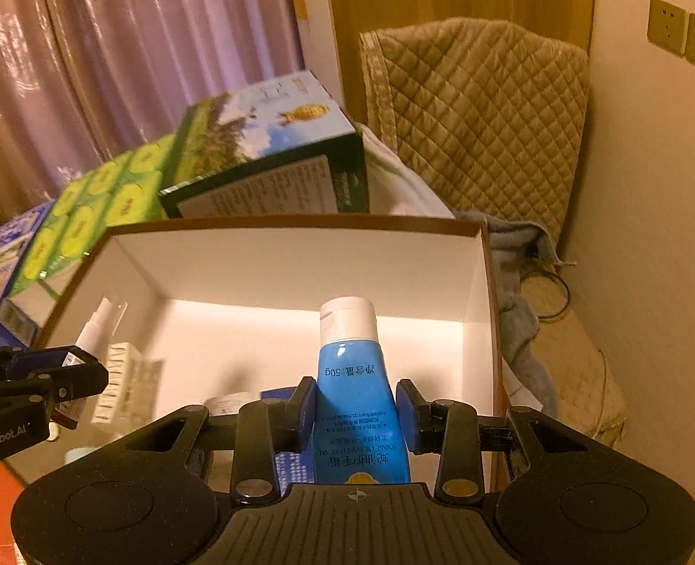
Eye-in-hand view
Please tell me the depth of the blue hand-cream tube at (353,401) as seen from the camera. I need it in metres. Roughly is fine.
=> 0.12 m
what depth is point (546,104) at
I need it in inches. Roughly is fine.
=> 19 in
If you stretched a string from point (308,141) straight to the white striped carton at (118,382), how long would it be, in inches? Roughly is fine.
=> 11 in
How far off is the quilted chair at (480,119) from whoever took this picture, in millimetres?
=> 492 mm
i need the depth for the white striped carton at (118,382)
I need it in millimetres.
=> 257 mm
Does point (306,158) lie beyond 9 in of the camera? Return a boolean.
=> true
